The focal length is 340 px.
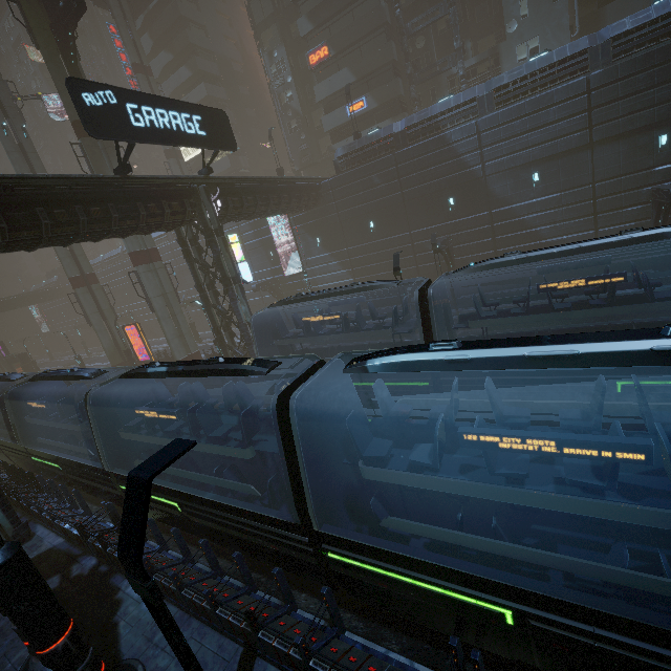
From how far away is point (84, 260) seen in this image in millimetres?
31906

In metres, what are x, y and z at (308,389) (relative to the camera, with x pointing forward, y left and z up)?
(6.47, 0.52, -1.04)

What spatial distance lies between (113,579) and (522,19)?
4473cm

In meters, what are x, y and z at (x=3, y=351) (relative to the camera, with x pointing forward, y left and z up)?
(49.59, 49.05, -2.40)

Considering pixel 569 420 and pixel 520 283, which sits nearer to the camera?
pixel 569 420

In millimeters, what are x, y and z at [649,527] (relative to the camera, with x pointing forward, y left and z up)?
(5164, -4833, -2961)

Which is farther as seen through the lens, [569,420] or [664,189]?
[664,189]

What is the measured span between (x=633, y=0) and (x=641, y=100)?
16626mm

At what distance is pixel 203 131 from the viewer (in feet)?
54.5

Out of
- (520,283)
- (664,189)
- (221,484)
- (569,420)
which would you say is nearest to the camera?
(569,420)

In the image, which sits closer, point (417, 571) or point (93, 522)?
point (417, 571)

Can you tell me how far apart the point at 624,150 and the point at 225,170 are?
148ft

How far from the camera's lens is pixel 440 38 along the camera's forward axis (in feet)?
108

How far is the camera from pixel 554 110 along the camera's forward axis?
20.5 metres

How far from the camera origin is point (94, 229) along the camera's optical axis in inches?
583

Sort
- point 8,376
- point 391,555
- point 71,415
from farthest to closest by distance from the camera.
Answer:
point 8,376 > point 71,415 > point 391,555

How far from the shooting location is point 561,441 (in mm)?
3809

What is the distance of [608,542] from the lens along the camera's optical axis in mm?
5516

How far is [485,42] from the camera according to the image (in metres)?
33.7

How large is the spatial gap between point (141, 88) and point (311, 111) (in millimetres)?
19496

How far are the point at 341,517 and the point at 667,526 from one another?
16.9ft

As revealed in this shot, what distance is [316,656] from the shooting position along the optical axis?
5.44 meters

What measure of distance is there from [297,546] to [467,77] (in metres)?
41.3
